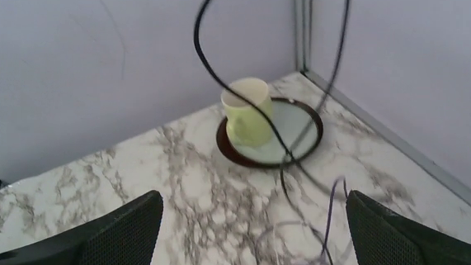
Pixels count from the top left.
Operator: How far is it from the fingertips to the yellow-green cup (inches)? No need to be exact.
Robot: 16 inches
